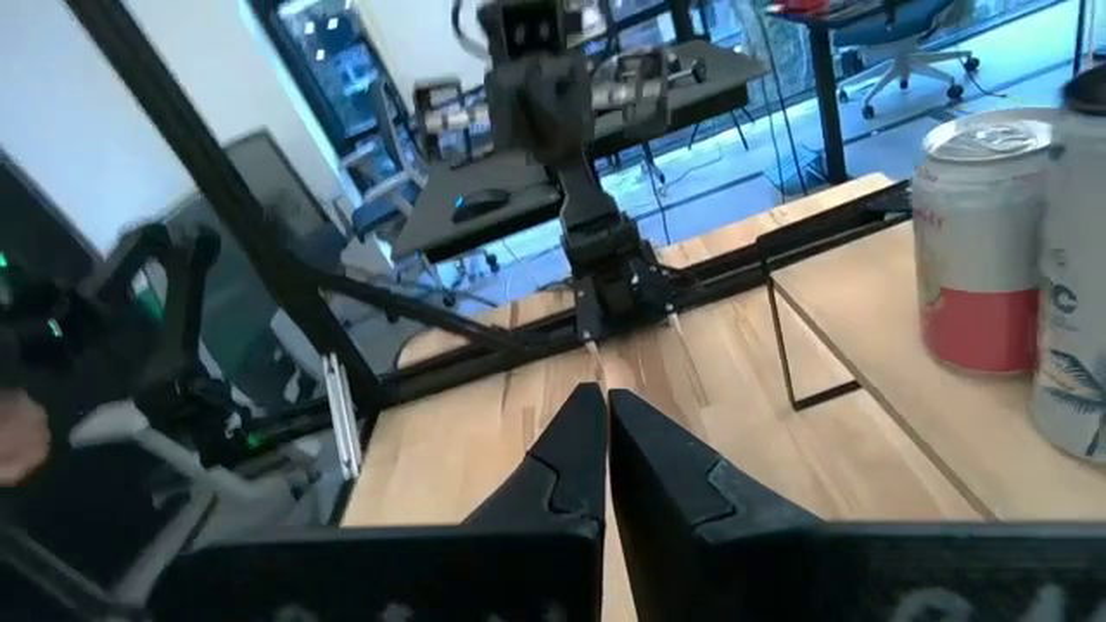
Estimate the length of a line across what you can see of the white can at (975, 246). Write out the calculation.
Physical size: about 12.7 cm
Endpoints: (967, 369), (985, 112)
Size in the image = sqrt((985 - 967)^2 + (369 - 112)^2) = 258 px
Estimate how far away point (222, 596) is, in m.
0.04
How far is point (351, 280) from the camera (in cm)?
67.6
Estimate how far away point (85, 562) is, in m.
1.98
